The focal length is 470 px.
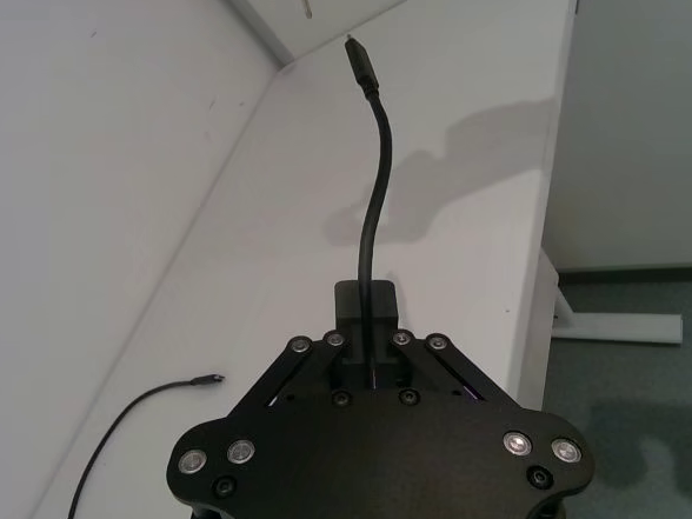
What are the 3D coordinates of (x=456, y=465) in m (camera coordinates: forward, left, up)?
(0.088, -0.021, -0.040)

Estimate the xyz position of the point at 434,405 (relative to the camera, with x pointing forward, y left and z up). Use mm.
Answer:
(102, -20, -32)

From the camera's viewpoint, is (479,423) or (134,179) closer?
(479,423)

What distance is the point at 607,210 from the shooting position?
0.816 meters

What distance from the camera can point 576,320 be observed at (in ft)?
3.185

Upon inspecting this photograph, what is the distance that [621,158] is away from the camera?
725 millimetres

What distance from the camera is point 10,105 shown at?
0.453 meters

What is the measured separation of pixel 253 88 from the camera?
70.2cm

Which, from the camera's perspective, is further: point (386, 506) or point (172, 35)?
point (172, 35)

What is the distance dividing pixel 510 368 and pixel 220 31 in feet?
2.078

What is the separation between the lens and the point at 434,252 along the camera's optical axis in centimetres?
28.1

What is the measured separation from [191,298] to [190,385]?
0.113 metres

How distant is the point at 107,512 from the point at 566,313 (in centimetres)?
90.5

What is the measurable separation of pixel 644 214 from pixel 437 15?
0.565m

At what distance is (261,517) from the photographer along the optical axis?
0.080 meters

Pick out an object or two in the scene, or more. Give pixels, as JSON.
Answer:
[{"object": "data cable", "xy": [384, 159]}]

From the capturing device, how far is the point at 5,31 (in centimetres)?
44.9

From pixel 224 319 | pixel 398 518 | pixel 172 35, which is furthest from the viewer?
pixel 172 35
